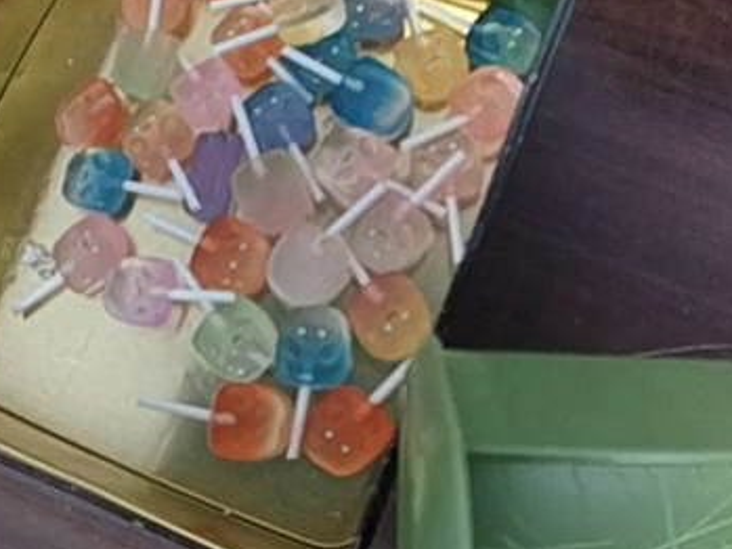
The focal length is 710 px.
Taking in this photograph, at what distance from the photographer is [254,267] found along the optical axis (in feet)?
0.64

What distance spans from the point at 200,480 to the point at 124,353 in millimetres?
43

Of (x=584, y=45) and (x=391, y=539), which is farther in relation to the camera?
(x=584, y=45)

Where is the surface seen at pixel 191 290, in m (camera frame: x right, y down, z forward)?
(-0.049, 0.004, 0.195)

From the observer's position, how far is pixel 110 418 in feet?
0.64

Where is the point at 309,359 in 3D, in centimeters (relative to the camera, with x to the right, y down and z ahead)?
(-1.5, 2.3, 18.9)

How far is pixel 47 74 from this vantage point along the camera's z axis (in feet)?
0.73

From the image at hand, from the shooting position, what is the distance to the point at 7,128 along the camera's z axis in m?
0.22

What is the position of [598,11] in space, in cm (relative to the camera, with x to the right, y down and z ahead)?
(7.6, -9.0, 21.8)

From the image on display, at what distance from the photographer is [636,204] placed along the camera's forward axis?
203 millimetres

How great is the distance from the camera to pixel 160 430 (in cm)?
19.2

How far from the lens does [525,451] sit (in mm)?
99

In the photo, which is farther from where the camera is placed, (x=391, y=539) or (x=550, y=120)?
(x=550, y=120)

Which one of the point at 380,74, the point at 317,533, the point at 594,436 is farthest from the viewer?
the point at 380,74

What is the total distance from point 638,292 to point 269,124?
0.389 feet

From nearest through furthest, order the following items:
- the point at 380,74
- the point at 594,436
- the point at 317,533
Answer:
1. the point at 594,436
2. the point at 317,533
3. the point at 380,74

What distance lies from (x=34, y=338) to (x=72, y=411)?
27 mm

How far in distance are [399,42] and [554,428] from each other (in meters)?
0.14

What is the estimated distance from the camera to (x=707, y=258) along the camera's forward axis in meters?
0.20

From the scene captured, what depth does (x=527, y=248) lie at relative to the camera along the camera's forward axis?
20.2 centimetres

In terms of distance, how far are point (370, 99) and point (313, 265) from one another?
52 mm

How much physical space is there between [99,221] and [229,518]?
0.315ft

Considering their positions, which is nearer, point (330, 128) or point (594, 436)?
point (594, 436)
